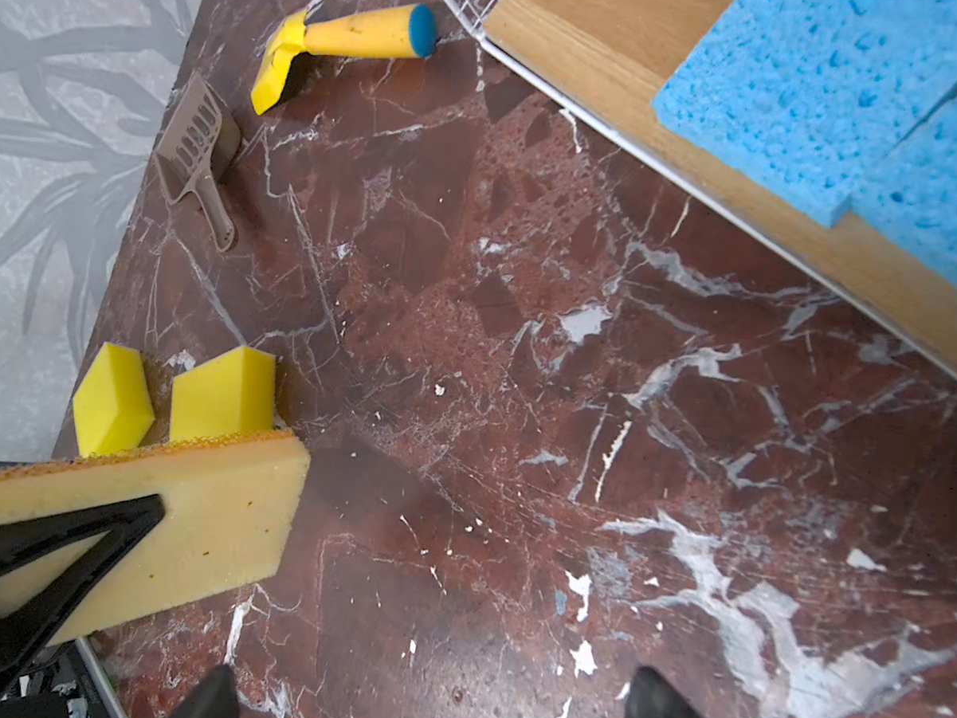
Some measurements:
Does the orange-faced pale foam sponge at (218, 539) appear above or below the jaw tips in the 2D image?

above

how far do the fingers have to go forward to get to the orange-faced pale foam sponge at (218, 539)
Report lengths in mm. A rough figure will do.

113

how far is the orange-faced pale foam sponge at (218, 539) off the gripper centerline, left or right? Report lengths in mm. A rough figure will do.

left by 83

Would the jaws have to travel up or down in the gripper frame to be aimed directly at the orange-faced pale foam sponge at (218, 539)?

down

